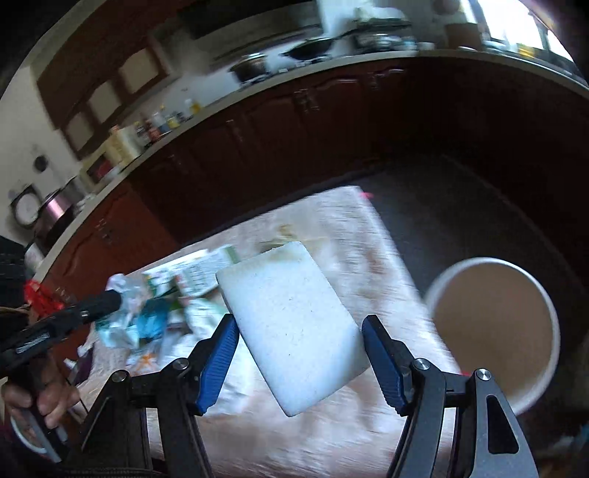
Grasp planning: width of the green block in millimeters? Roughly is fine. No green block in this image.
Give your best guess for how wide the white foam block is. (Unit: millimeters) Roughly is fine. 53 mm.
